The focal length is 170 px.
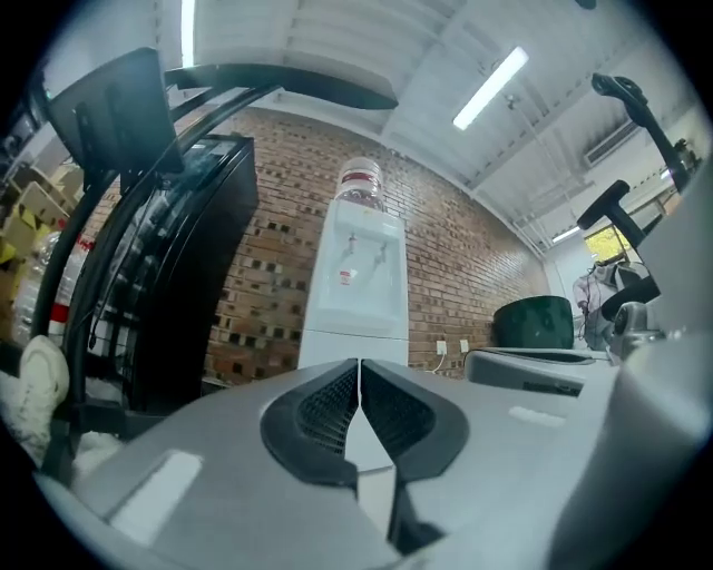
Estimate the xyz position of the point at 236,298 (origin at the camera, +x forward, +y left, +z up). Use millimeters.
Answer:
(652, 538, -70)

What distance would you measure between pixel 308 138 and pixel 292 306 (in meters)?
1.422

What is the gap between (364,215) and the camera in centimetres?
54.6

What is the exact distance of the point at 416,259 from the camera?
1.128m

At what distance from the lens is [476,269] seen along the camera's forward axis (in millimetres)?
1424

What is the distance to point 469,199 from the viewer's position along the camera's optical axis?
1963 millimetres

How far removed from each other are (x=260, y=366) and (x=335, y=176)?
4.158 ft

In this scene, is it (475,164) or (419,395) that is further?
(475,164)

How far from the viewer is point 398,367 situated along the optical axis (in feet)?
0.305

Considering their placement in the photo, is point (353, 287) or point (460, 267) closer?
point (353, 287)

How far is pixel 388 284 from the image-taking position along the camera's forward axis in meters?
0.531

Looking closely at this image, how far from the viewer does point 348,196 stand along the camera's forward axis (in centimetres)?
65.5

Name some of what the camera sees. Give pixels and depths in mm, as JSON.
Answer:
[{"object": "dispenser", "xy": [359, 291], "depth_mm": 491}]

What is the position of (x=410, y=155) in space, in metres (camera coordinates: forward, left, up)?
(1.689, -0.638, 1.549)

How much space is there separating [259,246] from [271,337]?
1.469ft

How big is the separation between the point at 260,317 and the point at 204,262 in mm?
328

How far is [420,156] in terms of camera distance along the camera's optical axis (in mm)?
1784

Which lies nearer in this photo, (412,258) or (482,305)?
(412,258)
